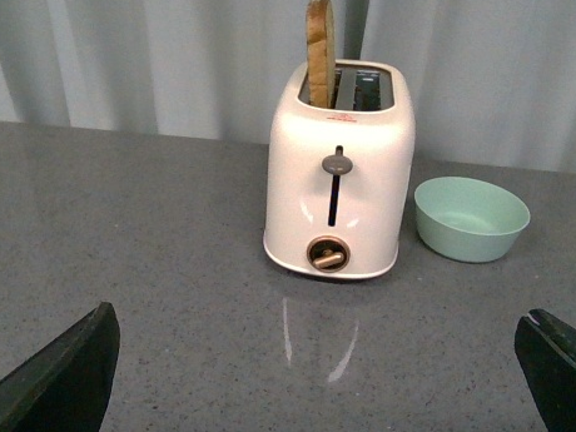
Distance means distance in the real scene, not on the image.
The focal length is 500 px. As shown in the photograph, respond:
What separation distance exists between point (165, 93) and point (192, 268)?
35.5 centimetres

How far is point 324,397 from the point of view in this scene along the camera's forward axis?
37.3 centimetres

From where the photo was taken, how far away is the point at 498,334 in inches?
17.19

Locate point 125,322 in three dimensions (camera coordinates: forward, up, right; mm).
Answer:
(430, -93, -142)

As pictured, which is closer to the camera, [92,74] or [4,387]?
[4,387]

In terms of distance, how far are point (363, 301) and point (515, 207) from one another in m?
0.215

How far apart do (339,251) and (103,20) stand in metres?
0.516

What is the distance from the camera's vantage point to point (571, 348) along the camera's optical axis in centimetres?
8.6

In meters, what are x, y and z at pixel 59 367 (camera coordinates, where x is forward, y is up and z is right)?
(0.077, -0.024, -0.036)

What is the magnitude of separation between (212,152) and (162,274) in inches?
11.64

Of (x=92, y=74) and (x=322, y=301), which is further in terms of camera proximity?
(x=92, y=74)

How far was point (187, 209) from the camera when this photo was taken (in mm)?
598

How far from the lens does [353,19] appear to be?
0.662 metres

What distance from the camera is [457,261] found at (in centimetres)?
52.7

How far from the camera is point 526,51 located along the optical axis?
25.45 inches

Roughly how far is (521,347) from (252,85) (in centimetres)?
67.8

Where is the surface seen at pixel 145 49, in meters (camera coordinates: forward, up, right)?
(0.725, 0.245, -0.209)

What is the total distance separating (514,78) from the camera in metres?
0.665

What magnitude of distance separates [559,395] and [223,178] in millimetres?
602

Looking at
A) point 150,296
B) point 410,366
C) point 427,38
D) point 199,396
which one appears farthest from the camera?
point 427,38

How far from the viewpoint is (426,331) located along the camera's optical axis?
43.7cm

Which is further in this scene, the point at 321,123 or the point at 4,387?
the point at 321,123

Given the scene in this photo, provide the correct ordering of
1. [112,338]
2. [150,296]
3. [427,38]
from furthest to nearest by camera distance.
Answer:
[427,38] → [150,296] → [112,338]
